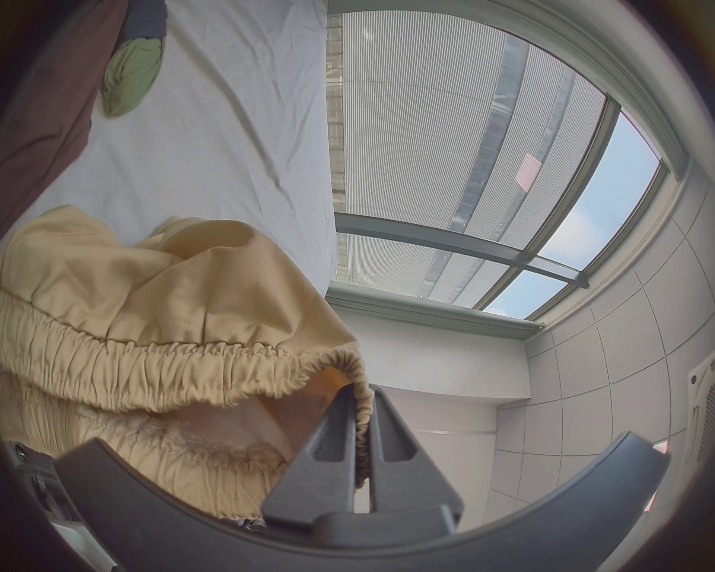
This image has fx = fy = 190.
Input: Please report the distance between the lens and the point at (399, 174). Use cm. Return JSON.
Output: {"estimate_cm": 113.6}
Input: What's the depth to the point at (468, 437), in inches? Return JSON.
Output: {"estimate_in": 79.7}
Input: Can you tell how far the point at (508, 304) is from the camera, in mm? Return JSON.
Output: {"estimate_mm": 1843}
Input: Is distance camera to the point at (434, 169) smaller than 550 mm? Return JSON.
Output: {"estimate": false}
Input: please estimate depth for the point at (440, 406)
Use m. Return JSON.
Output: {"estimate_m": 2.281}
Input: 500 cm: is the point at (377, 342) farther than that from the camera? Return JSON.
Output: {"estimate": false}
